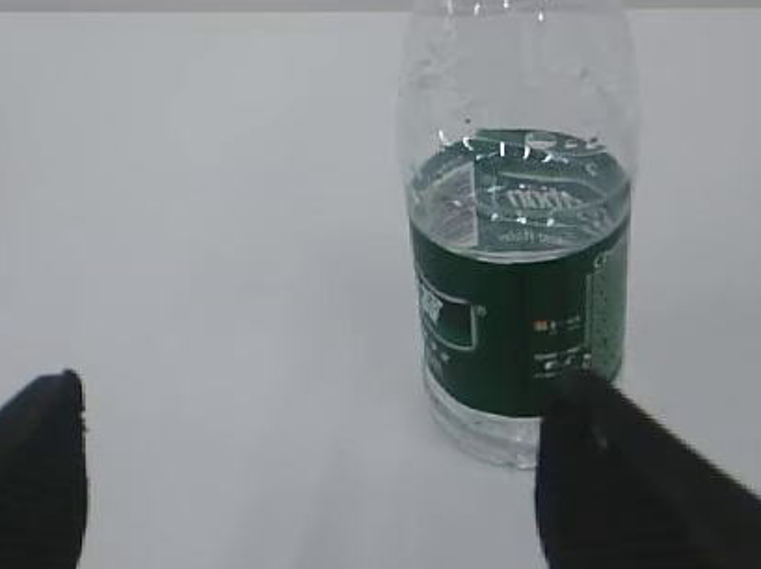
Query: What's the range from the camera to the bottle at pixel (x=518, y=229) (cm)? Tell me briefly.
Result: About 21.6 centimetres from the camera.
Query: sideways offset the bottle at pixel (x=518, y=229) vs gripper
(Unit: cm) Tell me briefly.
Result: Estimate: 5.2 centimetres right.
